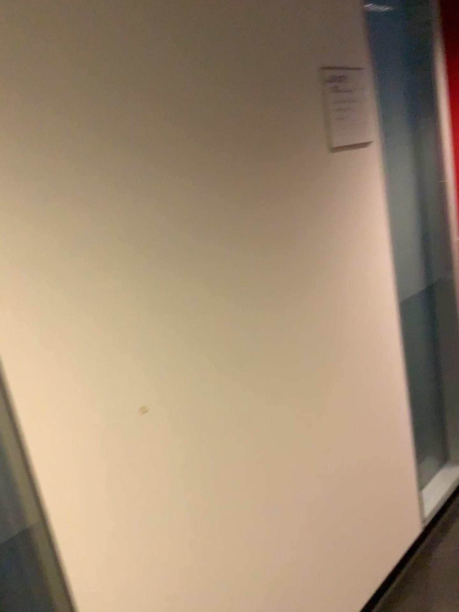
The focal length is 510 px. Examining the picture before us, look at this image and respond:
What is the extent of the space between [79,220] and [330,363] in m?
0.83

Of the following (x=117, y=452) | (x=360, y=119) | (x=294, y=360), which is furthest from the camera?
(x=360, y=119)

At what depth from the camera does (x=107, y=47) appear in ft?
3.01

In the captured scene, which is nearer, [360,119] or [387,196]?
[360,119]

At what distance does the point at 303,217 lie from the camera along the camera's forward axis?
4.34 feet

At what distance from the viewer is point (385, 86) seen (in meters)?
1.61

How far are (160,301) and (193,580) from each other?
0.62 metres

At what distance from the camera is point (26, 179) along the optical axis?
0.83 metres

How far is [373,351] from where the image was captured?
1.58 m

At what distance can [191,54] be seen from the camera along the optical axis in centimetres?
105

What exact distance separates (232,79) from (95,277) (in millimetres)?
553

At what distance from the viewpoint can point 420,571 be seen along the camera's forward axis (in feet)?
5.97

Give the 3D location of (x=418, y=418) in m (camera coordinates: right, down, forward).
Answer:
(0.69, 0.43, 1.85)

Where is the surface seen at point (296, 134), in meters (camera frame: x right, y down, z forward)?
(0.17, -0.42, 1.29)

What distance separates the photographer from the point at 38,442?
87cm

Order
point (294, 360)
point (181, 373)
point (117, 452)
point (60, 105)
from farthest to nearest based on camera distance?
1. point (294, 360)
2. point (181, 373)
3. point (117, 452)
4. point (60, 105)

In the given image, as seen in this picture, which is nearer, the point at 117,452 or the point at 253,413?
the point at 117,452

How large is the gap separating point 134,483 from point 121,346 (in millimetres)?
272

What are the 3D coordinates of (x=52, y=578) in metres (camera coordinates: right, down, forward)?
(-0.44, 0.70, 1.27)

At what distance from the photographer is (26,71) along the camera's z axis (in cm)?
83

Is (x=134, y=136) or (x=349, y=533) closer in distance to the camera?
(x=134, y=136)

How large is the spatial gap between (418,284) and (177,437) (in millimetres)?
1202

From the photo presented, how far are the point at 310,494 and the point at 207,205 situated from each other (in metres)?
0.84
